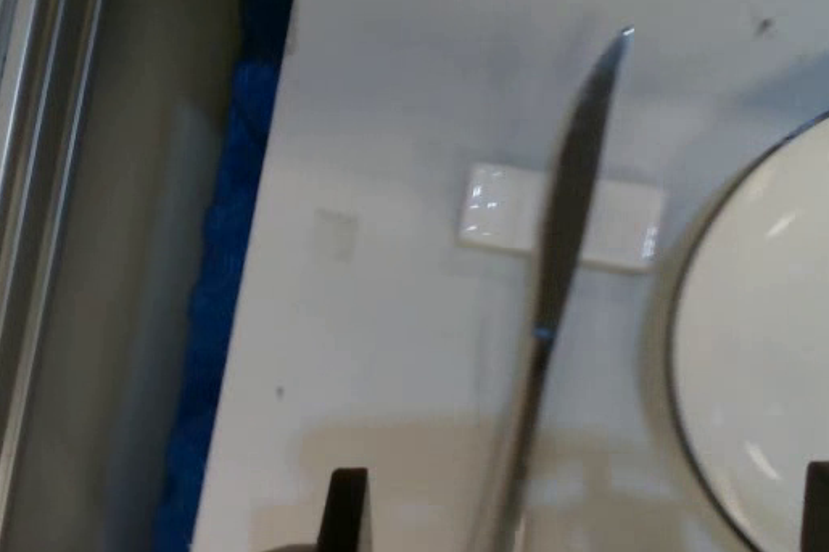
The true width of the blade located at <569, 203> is 1.5 cm.
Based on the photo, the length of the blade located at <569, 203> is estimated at 11.3 cm.
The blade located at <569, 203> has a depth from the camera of 35.4 cm.
